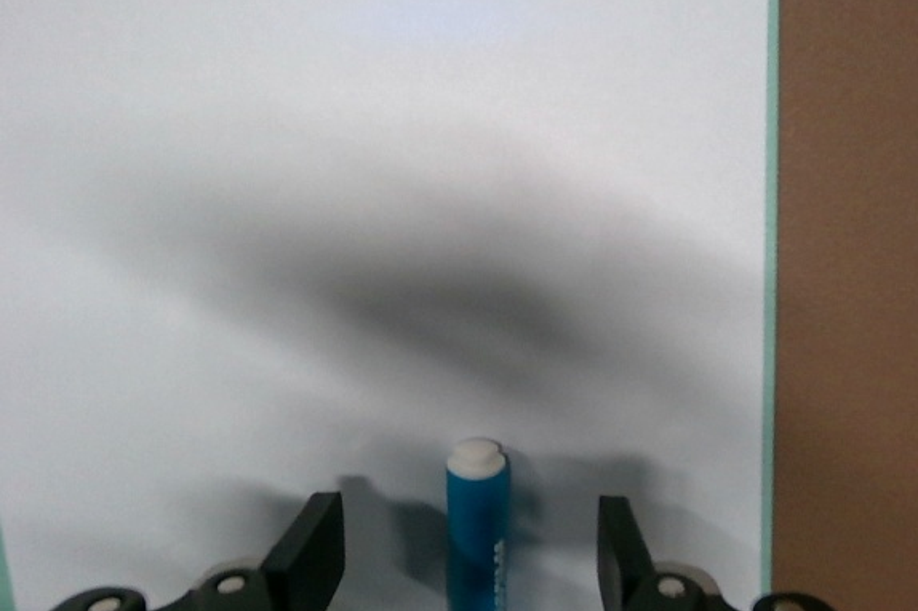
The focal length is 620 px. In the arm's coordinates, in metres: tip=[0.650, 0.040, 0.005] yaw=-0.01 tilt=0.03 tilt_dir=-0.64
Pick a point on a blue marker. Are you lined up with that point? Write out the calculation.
Blue marker: pixel (477, 563)
Going straight down, the gripper lands at: (474, 525)
Error right in the image ≈ 0.001 m
Error up in the image ≈ -0.007 m
Image right, in the arm's axes = (cos(yaw), sin(yaw)) = (cos(-0.01), sin(-0.01)) = (1.000, -0.010)
Image up, in the arm's axes = (-sin(yaw), cos(yaw)) = (0.010, 1.000)
Move = error right × image right + error up × image up = 0.001 × (1.000, -0.010) + (-0.007) × (0.010, 1.000) = (0.001, -0.007) m
Target = tip + move = (0.650, 0.040) + (0.001, -0.007) = (0.651, 0.033) m
Length of the move = √(0.001² + (-0.007)²) = 0.007 m
Lined up (within 0.02 m)? 0.007 < 0.02, so yes
